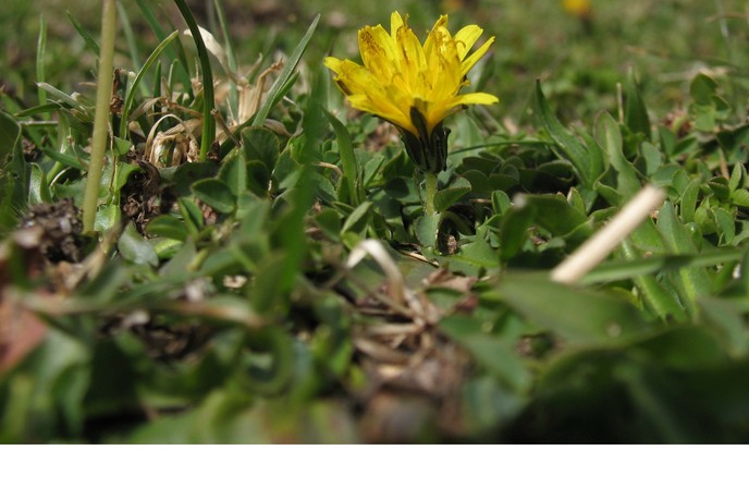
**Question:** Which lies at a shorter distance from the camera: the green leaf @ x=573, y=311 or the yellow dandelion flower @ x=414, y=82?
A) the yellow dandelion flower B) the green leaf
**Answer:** B

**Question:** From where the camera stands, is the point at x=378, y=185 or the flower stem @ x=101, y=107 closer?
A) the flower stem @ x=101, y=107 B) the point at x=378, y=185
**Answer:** A

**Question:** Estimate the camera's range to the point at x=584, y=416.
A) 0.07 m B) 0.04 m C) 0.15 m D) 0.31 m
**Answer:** C

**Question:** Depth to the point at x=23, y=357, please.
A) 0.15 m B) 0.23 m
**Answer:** A

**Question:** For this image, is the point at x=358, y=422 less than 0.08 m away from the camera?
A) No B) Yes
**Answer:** A

